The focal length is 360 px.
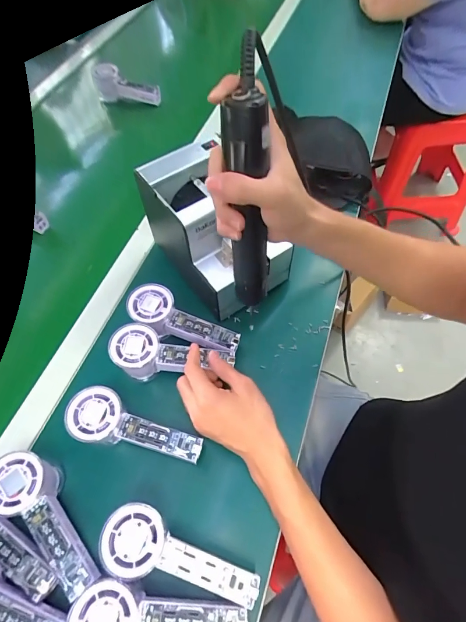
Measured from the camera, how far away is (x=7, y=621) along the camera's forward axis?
12.31 inches

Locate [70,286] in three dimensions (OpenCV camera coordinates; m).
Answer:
(-0.422, -0.064, 0.933)

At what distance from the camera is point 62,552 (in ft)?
1.118

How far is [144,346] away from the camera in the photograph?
425mm

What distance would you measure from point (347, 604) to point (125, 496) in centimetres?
25.4

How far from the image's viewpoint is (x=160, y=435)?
391 millimetres

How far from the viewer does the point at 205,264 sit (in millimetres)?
456

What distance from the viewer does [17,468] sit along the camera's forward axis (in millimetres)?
360

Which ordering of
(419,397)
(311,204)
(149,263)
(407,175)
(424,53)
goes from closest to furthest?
(311,204), (149,263), (424,53), (419,397), (407,175)

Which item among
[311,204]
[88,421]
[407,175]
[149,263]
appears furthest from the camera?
[407,175]

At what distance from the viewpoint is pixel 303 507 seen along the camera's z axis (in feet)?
1.136

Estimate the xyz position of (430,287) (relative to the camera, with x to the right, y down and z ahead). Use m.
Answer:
(0.211, -0.025, 0.384)

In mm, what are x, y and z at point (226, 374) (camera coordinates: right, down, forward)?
(-8, 72, 406)

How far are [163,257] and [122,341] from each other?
0.617 feet

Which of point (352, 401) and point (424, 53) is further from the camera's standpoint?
point (424, 53)

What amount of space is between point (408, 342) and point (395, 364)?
0.291 ft

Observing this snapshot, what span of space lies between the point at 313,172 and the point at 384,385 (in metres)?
0.904

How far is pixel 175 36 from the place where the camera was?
6.570 ft

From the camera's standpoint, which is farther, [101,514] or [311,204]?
[101,514]

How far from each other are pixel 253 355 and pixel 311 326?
9.8cm

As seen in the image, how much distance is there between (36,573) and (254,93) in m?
0.458

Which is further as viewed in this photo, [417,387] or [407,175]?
[407,175]

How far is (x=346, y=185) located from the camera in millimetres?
601
